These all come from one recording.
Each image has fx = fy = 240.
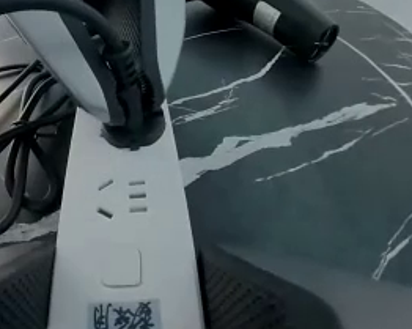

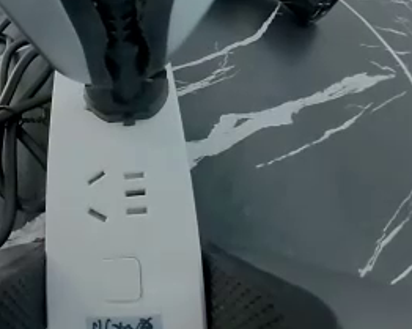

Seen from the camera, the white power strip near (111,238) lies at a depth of 8.1 centimetres.
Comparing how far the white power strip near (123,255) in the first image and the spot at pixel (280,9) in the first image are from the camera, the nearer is the white power strip near (123,255) in the first image.
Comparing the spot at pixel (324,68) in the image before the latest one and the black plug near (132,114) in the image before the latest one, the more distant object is the spot at pixel (324,68) in the image before the latest one.
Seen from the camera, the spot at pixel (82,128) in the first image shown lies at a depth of 9.2 centimetres.
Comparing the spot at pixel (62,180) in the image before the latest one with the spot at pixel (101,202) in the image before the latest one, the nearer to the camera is the spot at pixel (101,202) in the image before the latest one.
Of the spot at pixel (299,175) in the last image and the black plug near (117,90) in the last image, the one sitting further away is the spot at pixel (299,175) in the last image.
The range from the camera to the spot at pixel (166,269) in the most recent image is 8.2 centimetres.
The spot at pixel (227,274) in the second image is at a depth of 7.7 centimetres.
